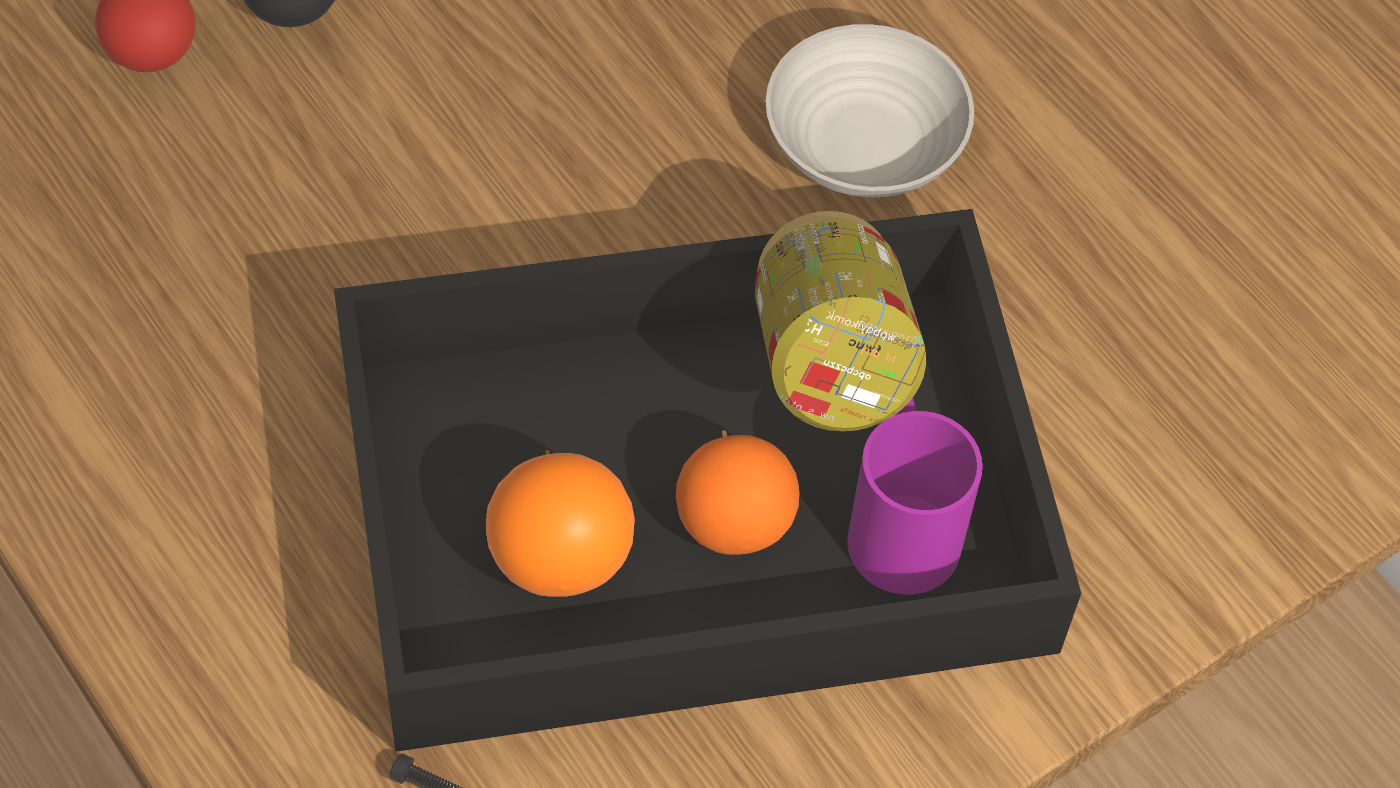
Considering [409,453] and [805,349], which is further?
[409,453]

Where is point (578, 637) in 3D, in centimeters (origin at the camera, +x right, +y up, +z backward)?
(-6.9, -13.8, -152.9)

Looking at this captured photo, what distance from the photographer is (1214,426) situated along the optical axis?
63.93 inches

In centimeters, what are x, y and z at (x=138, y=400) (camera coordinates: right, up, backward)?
(-33.3, -0.4, -160.1)

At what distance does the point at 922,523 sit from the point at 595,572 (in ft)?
0.600

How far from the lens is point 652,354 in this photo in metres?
1.630

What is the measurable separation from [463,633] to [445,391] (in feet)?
0.529

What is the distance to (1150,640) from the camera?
60.89 inches

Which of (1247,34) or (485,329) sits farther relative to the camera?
(1247,34)

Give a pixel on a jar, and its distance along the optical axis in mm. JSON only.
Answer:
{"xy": [838, 322], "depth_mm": 1462}

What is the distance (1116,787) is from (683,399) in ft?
2.469

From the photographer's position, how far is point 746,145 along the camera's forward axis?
5.639 ft

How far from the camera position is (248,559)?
1549 millimetres

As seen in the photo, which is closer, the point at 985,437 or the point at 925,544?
the point at 925,544

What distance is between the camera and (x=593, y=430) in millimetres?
1600

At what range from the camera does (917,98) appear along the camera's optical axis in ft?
5.681

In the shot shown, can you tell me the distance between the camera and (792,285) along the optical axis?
4.904ft

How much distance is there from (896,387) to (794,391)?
5.7 centimetres
